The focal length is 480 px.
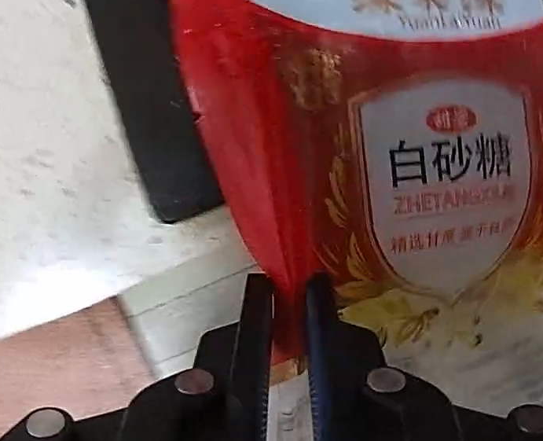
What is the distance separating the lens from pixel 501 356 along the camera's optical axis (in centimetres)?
13.8

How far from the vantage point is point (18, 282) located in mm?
135

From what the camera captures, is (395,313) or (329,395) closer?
(329,395)

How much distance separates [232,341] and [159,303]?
4.6cm

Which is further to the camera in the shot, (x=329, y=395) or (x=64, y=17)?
(x=64, y=17)

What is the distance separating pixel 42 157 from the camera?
140 mm

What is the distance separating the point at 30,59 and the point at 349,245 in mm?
122

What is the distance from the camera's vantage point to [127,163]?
13.8cm

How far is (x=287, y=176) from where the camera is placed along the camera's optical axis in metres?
0.124

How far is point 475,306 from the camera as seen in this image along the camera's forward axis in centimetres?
13.7

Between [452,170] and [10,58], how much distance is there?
5.96 inches

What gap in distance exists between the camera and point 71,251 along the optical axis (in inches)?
5.39

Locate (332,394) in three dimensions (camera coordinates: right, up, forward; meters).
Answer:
(0.010, -0.031, 0.080)

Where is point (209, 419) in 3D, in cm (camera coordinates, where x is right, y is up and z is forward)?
(-1.0, -3.4, 7.5)

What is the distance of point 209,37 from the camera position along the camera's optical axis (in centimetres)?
12.6

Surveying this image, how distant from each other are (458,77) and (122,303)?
11.9cm

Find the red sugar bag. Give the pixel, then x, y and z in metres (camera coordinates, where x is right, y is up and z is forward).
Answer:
[399,130], at (0.036, 0.025, 0.129)

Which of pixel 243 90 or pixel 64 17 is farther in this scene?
pixel 64 17
